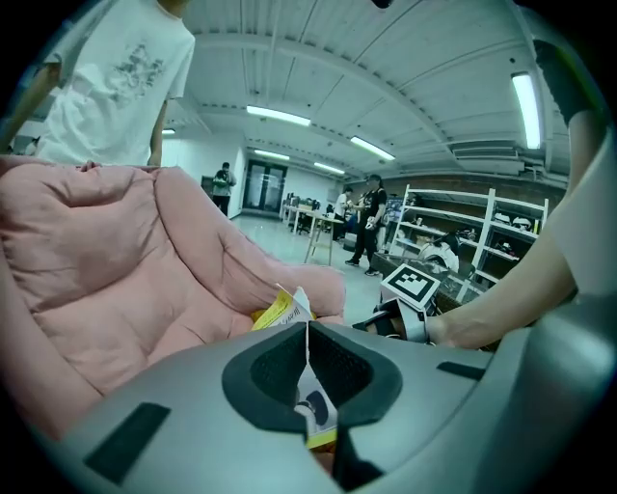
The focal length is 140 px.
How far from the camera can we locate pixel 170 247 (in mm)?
297

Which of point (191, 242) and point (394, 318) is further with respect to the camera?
point (191, 242)

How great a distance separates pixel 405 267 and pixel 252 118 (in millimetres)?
4679

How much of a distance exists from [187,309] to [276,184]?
5609mm

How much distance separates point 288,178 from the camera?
5.21 metres

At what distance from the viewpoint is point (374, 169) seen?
16.234 feet

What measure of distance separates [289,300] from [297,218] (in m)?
3.90

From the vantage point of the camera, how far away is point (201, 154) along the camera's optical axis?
3.45m

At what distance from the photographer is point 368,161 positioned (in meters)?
4.47

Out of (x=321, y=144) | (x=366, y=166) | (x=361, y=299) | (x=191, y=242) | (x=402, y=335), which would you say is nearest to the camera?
(x=402, y=335)

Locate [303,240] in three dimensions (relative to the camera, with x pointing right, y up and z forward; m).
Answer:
(-0.098, 0.211, 3.711)

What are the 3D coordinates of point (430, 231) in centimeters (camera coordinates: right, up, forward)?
(262.7, 38.2, 256.6)

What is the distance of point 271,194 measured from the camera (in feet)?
17.23

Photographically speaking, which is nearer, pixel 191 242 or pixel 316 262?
pixel 191 242

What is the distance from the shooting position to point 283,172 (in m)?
5.08

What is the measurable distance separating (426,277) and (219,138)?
18.235ft

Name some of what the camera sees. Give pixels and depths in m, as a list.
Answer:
- book [289,311]: 0.254 m

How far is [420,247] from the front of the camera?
2.77 metres
